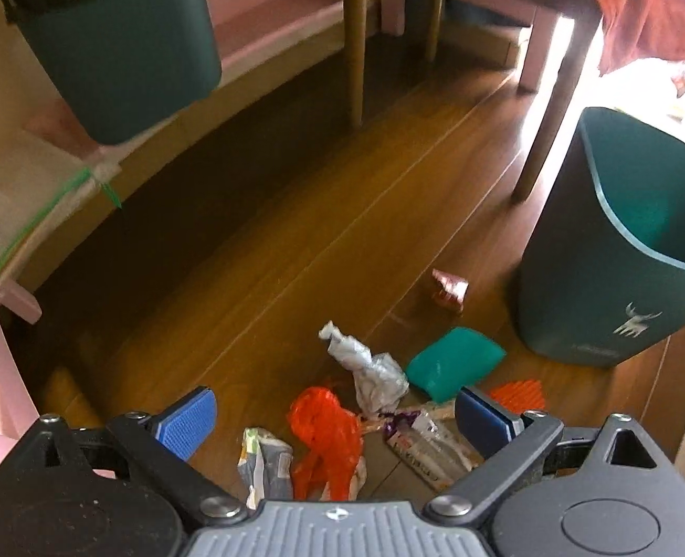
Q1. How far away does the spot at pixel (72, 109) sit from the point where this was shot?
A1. 14 inches

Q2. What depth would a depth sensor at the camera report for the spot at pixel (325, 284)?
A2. 23 inches

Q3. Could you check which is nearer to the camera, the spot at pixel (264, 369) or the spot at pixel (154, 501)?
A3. the spot at pixel (154, 501)

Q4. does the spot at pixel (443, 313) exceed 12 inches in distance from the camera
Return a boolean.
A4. true

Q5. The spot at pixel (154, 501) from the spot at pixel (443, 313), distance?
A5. 21 inches

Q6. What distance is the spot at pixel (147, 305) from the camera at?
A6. 23 inches

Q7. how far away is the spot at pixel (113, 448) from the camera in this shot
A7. 3 inches

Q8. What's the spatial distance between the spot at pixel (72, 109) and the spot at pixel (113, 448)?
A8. 18 inches

